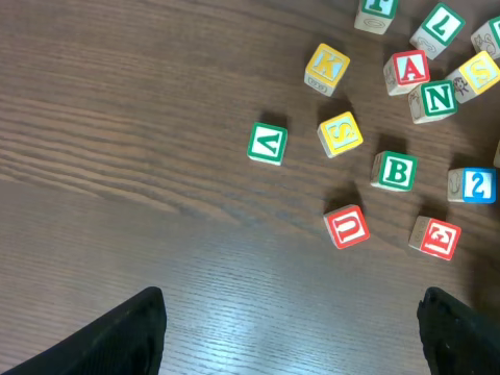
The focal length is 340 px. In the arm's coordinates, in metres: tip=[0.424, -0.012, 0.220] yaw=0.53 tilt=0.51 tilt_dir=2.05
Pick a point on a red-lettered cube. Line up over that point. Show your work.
Red-lettered cube: at (344, 220)
Spot straight below the gripper: (282, 235)
Error right in the picture ~ 0.053 m
Error up in the picture ~ 0.015 m
Picture right, in the arm's axes = (cos(yaw), sin(yaw)) = (cos(0.53), sin(0.53)) = (0.863, 0.506)
Picture up, in the arm's axes = (-sin(yaw), cos(yaw)) = (-0.506, 0.863)
Move = error right * picture right + error up * picture up = 0.053 * (0.863, 0.506) + 0.015 * (-0.506, 0.863) = (0.038, 0.040) m
Goal = tip + move = (0.424, -0.012) + (0.038, 0.040) = (0.462, 0.028) m
Distance to move = sqrt(0.038**2 + 0.040**2) = 0.055 m
Lined up before the move (within 0.02 m)? 0.055 >= 0.02, so no
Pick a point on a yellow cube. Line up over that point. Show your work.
Yellow cube: at (340, 133)
Spot straight below the gripper: (282, 235)
Error right in the picture ~ 0.049 m
Error up in the picture ~ 0.091 m
Picture right, in the arm's axes = (cos(yaw), sin(yaw)) = (cos(0.53), sin(0.53)) = (0.863, 0.506)
Picture up, in the arm's axes = (-sin(yaw), cos(yaw)) = (-0.506, 0.863)
Move = error right * picture right + error up * picture up = 0.049 * (0.863, 0.506) + 0.091 * (-0.506, 0.863) = (-0.004, 0.103) m
Goal = tip + move = (0.424, -0.012) + (-0.004, 0.103) = (0.420, 0.091) m
Distance to move = sqrt((-0.004)**2 + 0.103**2) = 0.103 m
Lined up before the move (within 0.02 m)? 0.103 >= 0.02, so no
